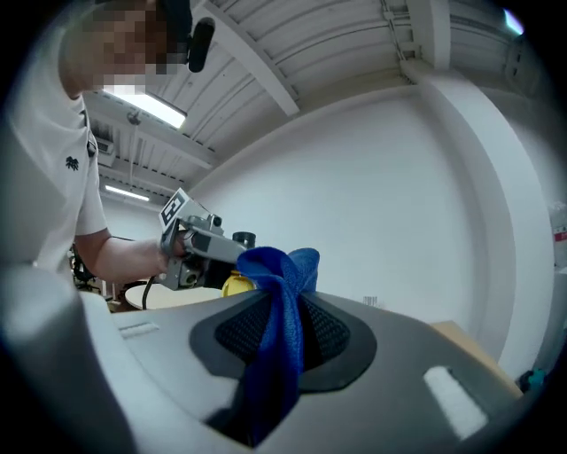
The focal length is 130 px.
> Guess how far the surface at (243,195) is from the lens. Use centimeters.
Around 158.6 cm
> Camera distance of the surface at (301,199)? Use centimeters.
Around 112.2 cm
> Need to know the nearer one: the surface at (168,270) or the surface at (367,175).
The surface at (168,270)
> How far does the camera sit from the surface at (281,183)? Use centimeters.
Around 128.6 cm
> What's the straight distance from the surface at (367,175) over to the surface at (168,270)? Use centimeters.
Around 112.9 cm
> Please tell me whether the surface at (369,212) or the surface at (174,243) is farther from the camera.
The surface at (369,212)
